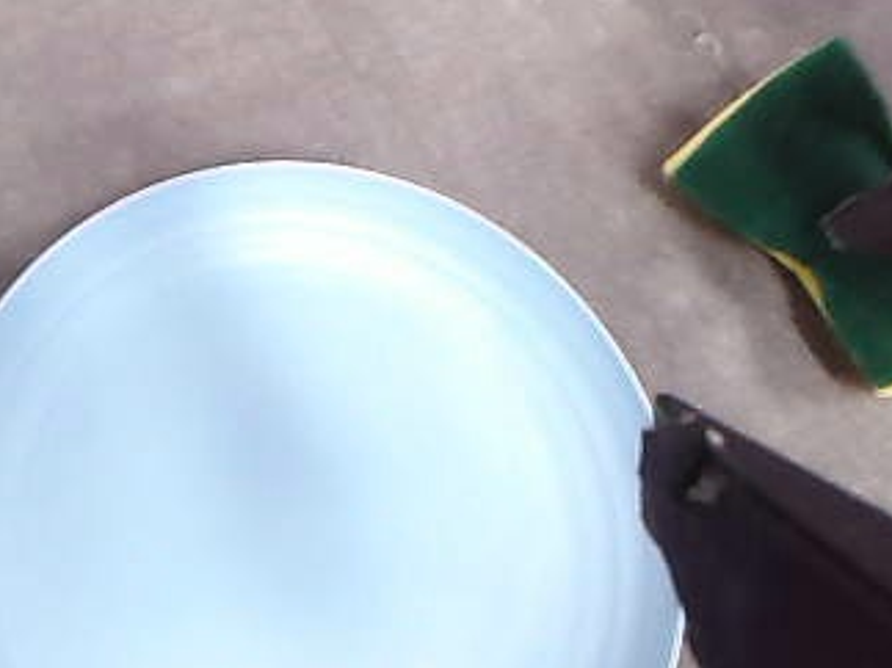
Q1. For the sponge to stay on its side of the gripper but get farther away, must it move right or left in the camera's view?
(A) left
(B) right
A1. (B)

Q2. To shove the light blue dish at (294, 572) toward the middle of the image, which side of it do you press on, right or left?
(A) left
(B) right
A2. (A)

